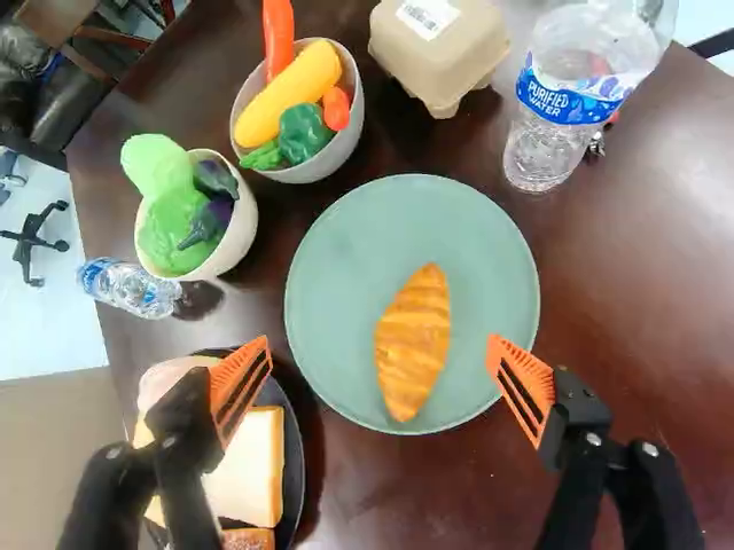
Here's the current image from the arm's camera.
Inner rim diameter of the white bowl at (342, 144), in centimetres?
16 centimetres.
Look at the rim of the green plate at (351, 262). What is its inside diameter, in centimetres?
24 centimetres.
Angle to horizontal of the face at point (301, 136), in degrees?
27°.
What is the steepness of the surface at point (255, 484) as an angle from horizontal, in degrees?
2°.
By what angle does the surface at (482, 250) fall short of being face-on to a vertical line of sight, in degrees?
12°.
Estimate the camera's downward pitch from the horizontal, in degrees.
65°.
